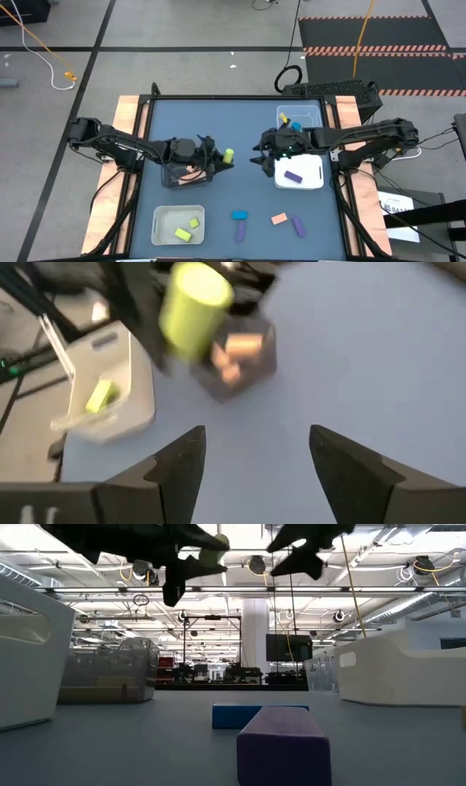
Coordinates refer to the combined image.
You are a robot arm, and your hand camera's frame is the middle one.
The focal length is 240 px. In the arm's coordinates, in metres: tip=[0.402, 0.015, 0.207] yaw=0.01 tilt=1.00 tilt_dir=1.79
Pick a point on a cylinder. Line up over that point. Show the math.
Cylinder: at (194, 306)
Going straight down, the gripper lands at: (298, 509)
Offset right in the picture ~ -0.024 m
Offset up in the picture ~ 0.065 m
Picture right, in the arm's axes = (cos(yaw), sin(yaw)) = (cos(0.01), sin(0.01)) = (1.000, 0.010)
Picture up, in the arm's axes = (-sin(yaw), cos(yaw)) = (-0.010, 1.000)
Move = offset right * picture right + offset up * picture up = -0.024 * (1.000, 0.010) + 0.065 * (-0.010, 1.000) = (-0.025, 0.065) m
New position = tip + move = (0.402, 0.015) + (-0.025, 0.065) = (0.377, 0.080) m
Length of the move = sqrt((-0.025)**2 + 0.065**2) = 0.070 m
Lined up already (within 0.02 m)? 0.070 >= 0.02, so no
